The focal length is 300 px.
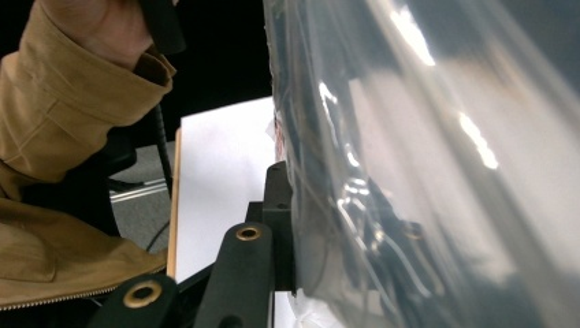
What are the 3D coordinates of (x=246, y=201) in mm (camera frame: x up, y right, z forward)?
(-43, -49, 342)

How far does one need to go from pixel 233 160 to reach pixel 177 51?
0.599 ft

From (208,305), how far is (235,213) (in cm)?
28.6

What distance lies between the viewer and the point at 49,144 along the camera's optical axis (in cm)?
30.5

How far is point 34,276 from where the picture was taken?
11.47 inches

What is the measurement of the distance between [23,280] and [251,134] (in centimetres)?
29.7

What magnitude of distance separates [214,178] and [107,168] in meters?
0.174

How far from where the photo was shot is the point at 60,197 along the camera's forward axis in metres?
0.405

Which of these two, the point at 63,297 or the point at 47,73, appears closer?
the point at 47,73

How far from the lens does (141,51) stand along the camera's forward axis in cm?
24.8

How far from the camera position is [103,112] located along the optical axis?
0.280m

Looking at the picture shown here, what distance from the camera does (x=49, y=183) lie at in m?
0.385

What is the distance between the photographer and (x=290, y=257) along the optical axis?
0.246ft

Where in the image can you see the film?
(411, 170)

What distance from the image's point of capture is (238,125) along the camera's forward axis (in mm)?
466

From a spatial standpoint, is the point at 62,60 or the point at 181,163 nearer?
the point at 62,60

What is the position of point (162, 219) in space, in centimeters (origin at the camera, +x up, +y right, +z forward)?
(-23.6, -54.4, 126.6)
